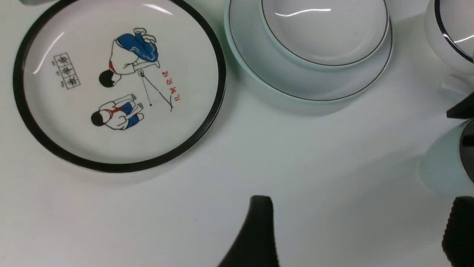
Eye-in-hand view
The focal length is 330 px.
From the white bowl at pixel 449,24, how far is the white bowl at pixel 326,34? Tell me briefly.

My estimate is 13.6 cm.

